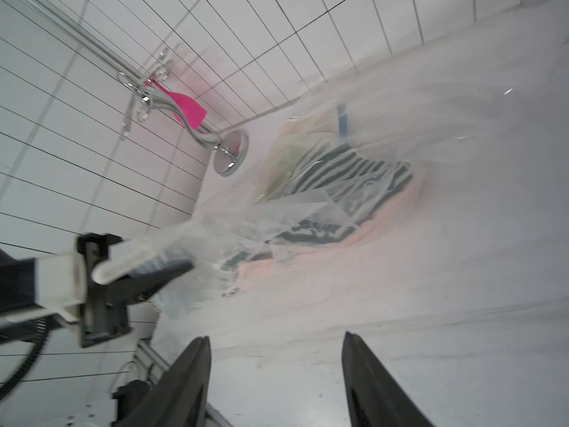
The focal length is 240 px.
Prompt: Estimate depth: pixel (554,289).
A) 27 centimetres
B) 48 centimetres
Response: A)

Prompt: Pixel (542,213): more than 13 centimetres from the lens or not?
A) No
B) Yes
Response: B)

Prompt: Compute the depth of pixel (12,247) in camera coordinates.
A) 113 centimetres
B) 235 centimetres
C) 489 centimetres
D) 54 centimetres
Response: D)

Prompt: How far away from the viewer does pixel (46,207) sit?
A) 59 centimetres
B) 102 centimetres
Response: A)

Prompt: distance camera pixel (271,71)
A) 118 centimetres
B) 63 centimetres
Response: B)

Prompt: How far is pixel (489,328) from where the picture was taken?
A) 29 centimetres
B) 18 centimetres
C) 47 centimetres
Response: A)

